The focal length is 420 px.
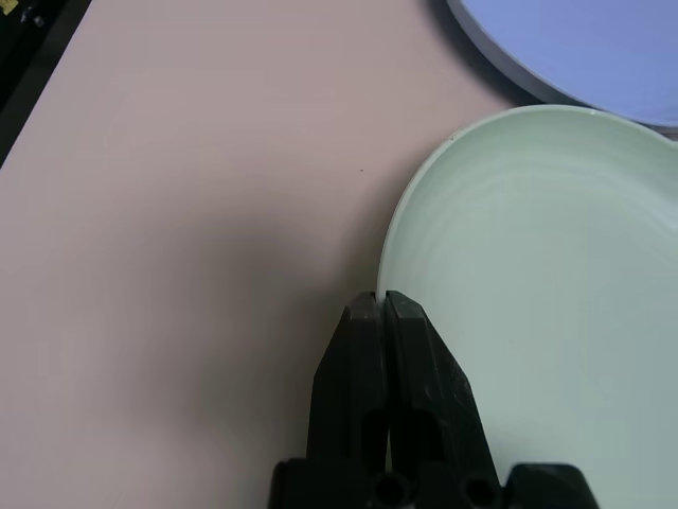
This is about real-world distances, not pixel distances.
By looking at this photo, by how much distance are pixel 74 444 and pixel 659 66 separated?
0.306 metres

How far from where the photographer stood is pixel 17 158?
0.159 metres

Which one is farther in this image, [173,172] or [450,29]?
[450,29]

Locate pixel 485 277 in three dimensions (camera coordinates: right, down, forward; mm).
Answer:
(54, 7, 154)

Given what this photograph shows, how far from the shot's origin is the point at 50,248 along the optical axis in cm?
15.2

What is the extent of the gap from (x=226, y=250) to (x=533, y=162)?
126 millimetres

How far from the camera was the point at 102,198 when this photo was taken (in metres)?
0.160

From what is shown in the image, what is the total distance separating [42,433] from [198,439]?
0.166ft

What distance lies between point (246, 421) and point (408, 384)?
85 millimetres

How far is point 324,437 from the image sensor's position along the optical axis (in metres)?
0.072

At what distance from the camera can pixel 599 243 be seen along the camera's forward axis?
0.164m

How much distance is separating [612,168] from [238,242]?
0.502ft

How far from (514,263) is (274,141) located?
0.109 m

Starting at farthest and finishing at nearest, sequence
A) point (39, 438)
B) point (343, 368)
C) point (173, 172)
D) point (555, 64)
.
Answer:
1. point (555, 64)
2. point (173, 172)
3. point (39, 438)
4. point (343, 368)

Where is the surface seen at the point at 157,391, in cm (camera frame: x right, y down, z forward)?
(-6.3, 4.6, 14.3)

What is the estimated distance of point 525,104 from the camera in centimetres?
19.7

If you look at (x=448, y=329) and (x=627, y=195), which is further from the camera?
(x=627, y=195)

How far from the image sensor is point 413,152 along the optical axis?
0.184 m

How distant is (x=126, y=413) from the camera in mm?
140

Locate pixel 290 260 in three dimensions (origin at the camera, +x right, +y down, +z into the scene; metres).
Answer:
(-0.019, 0.001, 0.162)

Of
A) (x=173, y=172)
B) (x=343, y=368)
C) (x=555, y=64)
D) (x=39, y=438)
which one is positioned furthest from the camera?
(x=555, y=64)

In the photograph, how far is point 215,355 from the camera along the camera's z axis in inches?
5.85

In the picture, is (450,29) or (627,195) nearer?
(627,195)
